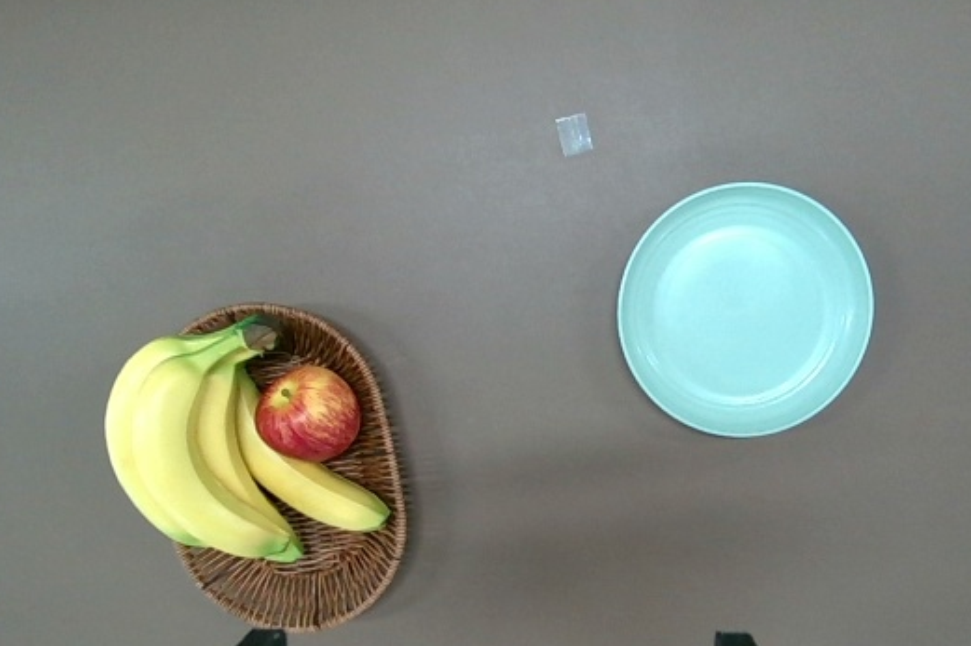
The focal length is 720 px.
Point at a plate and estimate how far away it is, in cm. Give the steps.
Pixel: (748, 291)
Endpoints: (617, 309), (873, 309)
Size in the image = 873 - 617 = 256 px
Actual size ≈ 19.6 cm
Distance from the camera = focal length × actual size / size in the image = 720 × 19.6 / 256 = 55.1 cm
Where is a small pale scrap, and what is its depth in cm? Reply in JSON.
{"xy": [573, 129], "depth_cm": 57.0}
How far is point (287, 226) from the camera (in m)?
0.593
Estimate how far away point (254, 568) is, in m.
0.623
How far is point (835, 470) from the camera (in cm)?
59.3
